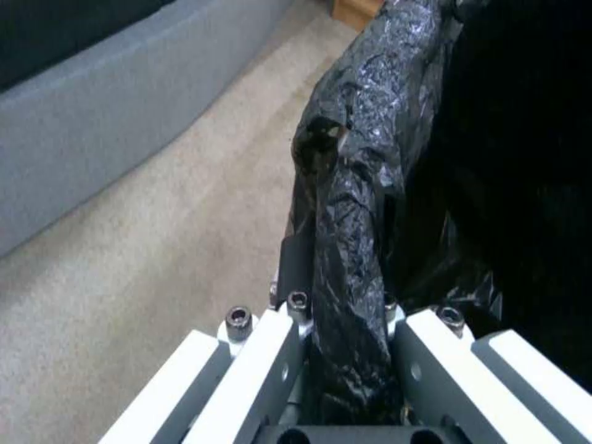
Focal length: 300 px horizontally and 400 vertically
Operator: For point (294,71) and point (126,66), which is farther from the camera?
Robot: point (294,71)
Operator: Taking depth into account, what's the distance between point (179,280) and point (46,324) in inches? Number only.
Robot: 7.1
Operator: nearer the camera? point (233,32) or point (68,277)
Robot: point (68,277)
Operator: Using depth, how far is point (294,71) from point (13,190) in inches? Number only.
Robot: 25.7
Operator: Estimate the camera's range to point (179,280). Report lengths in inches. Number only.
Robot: 19.3
